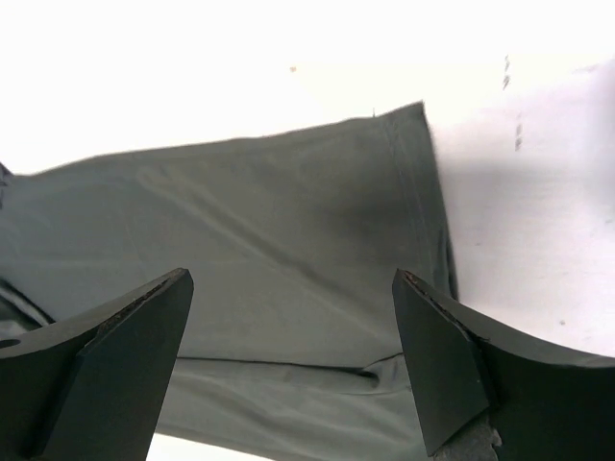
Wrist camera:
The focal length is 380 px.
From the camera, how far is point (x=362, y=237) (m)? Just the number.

0.244

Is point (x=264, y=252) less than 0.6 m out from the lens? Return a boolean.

true

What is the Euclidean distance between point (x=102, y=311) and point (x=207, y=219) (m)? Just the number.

0.190

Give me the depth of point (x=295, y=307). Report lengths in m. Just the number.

0.289

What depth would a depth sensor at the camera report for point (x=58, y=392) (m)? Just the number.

0.070

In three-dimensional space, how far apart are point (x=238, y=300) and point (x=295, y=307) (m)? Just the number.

0.050

